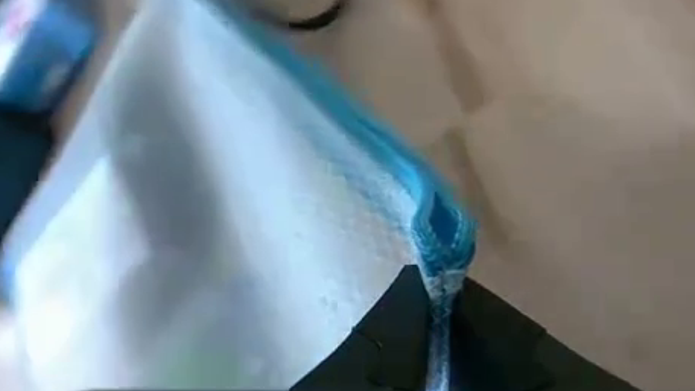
From the viewpoint of this photo, the spot at pixel column 335, row 54 is 0.21 meters away.
Of the spot at pixel column 443, row 353 and the spot at pixel column 593, row 241, the one farther from the camera is the spot at pixel column 593, row 241.
The spot at pixel column 8, row 95 appears at a camera distance of 0.41 meters.
The distance from the camera to the spot at pixel column 344, row 364 is 0.06 meters.
The 3D distance between the spot at pixel column 593, row 241 and the spot at pixel column 679, row 72 comes to 0.05 meters.
The spot at pixel column 682, row 172 appears at a camera distance of 0.11 meters.
